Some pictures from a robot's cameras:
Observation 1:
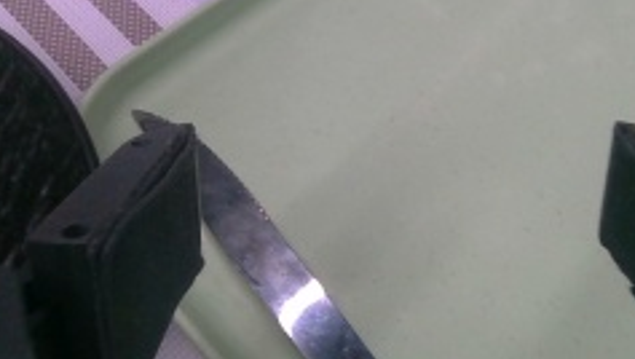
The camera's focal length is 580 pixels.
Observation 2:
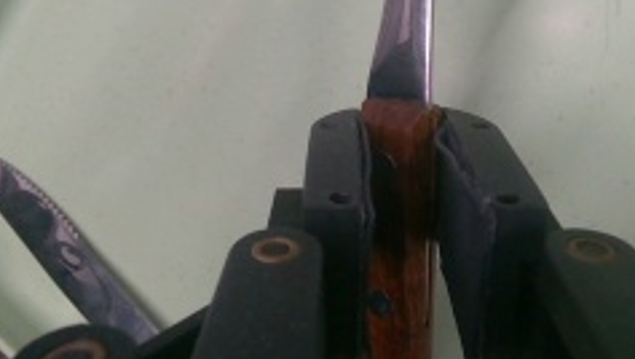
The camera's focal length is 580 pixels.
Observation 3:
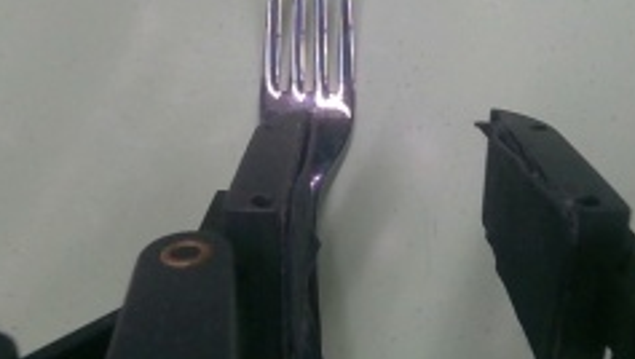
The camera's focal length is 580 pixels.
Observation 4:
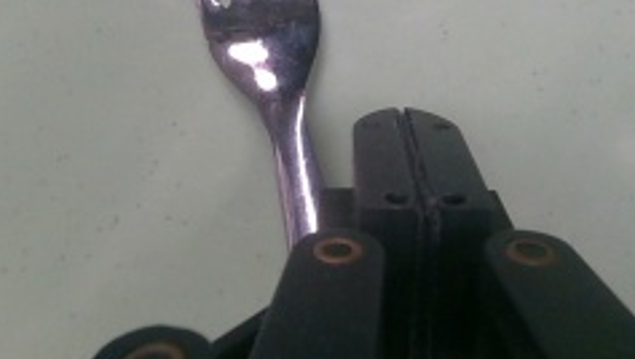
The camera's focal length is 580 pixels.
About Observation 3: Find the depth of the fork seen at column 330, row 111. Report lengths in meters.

approximately 0.148 m

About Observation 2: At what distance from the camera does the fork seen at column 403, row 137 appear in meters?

approximately 0.094 m

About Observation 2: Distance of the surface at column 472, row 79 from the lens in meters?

approximately 0.135 m

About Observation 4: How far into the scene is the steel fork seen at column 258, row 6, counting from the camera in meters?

approximately 0.118 m

